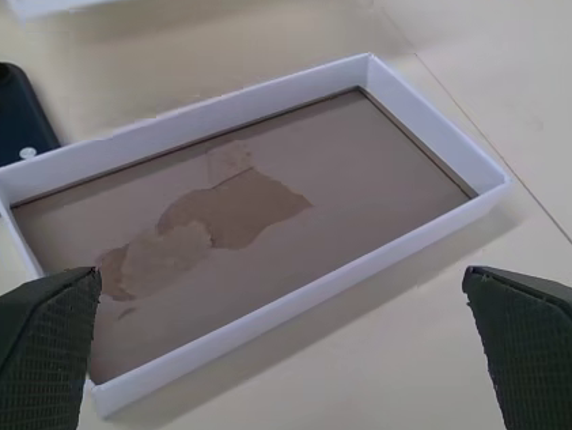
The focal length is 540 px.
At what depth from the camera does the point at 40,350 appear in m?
0.070

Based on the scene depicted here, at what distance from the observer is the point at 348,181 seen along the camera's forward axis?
0.232 metres

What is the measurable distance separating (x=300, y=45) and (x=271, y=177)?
99 mm

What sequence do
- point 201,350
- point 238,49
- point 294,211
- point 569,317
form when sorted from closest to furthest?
point 569,317 < point 201,350 < point 294,211 < point 238,49

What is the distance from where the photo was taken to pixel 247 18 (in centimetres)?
29.9

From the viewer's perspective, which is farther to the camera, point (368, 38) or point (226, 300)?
point (368, 38)

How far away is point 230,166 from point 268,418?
0.107 meters

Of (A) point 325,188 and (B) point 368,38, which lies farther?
(B) point 368,38

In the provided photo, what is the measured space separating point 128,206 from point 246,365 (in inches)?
3.11

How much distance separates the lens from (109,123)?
0.777 feet

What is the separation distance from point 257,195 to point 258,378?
0.078 meters

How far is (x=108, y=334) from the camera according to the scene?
171 mm

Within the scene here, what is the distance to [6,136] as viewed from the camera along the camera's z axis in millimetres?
203

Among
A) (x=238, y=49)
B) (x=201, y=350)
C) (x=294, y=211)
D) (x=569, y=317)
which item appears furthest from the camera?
(x=238, y=49)

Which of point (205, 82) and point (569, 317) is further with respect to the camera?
point (205, 82)

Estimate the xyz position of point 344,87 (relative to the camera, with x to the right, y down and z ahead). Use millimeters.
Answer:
(28, -61, 266)

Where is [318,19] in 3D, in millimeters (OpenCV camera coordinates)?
(18, -109, 309)

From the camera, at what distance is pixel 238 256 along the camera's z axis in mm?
199

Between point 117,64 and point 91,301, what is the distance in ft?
0.642

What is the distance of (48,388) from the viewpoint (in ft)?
0.233

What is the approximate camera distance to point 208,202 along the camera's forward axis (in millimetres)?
213

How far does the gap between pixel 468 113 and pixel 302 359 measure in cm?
16.1

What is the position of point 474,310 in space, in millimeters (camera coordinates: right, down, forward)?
(35, 18, 103)
